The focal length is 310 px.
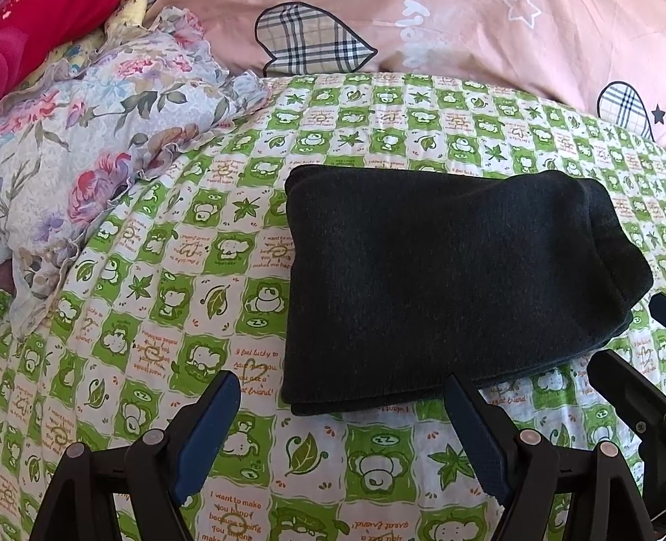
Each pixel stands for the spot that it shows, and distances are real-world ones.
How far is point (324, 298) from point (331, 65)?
0.387 m

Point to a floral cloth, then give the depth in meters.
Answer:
(100, 142), 0.248 meters

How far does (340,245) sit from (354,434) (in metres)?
0.104

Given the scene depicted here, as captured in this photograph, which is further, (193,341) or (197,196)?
(197,196)

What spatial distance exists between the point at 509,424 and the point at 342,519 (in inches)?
4.27

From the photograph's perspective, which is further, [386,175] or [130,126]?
[130,126]

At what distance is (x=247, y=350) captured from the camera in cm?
19.1

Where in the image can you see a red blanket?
(11,43)

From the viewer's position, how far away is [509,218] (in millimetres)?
157

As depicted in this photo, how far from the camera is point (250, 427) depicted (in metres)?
0.157

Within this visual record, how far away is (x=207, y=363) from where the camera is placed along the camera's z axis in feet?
0.609

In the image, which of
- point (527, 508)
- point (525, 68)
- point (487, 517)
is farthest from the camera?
point (525, 68)

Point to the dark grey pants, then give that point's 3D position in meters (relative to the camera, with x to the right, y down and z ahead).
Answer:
(447, 276), at (0.057, 0.003, 0.145)

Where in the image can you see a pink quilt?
(497, 24)

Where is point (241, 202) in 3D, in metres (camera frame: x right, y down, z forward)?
(-0.084, -0.063, 0.267)

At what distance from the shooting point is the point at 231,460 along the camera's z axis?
144 mm

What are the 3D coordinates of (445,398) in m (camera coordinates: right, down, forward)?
(0.045, 0.050, 0.108)

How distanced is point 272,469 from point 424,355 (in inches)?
4.10

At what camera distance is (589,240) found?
150 mm

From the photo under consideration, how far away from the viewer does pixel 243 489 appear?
0.133 meters

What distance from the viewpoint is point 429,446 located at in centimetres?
14.2
